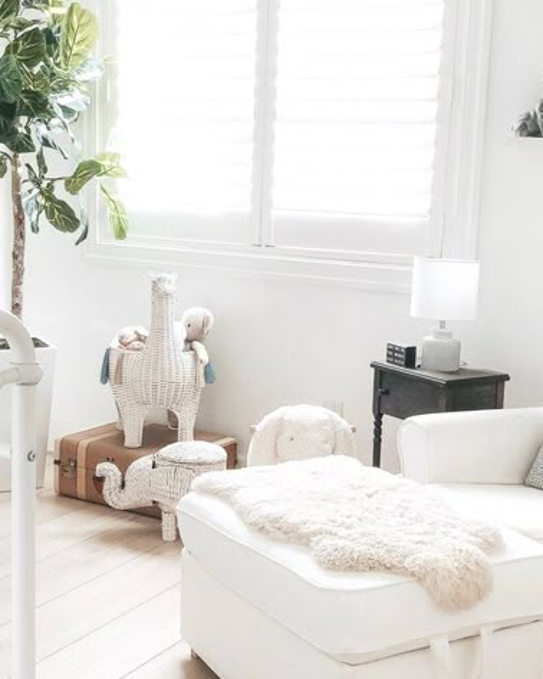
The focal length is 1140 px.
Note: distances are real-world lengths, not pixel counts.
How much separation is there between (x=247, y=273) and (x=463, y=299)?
41.4 inches

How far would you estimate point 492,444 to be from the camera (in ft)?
10.5

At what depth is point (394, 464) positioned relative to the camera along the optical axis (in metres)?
4.10

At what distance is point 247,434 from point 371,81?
4.59 feet

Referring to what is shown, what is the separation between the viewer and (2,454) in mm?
4064

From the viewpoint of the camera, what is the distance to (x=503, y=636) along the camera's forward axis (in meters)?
2.48

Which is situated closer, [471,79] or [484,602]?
[484,602]

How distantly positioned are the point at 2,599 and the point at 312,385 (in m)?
1.60

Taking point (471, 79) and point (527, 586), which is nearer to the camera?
point (527, 586)

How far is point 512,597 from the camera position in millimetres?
2465

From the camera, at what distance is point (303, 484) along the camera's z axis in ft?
9.25

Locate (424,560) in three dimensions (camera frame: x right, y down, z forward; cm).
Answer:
(32, 46, 237)

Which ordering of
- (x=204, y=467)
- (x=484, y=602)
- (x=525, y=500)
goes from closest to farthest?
1. (x=484, y=602)
2. (x=525, y=500)
3. (x=204, y=467)

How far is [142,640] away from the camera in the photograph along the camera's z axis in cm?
302

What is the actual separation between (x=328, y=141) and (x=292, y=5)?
0.50 meters

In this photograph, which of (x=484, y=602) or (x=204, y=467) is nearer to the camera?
(x=484, y=602)

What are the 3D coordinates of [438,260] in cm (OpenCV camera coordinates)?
(52, -24, 363)

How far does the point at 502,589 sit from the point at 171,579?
1318mm

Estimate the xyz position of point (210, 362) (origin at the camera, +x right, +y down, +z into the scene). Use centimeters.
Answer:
(-23, 9, 434)

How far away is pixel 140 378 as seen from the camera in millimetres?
4090

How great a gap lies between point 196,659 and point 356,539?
719mm

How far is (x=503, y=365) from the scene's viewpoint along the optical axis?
12.9 feet

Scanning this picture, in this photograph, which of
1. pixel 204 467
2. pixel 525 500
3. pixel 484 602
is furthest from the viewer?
pixel 204 467
